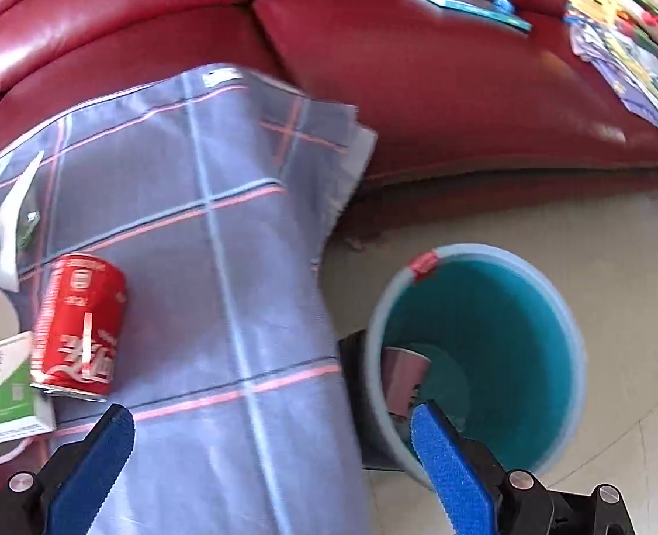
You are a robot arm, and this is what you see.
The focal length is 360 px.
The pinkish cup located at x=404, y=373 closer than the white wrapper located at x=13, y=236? no
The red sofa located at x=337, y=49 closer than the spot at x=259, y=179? no
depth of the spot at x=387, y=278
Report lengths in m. 0.782 m
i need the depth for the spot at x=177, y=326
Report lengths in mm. 230 mm
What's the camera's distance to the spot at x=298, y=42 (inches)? 20.9 in
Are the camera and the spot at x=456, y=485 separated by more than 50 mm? yes
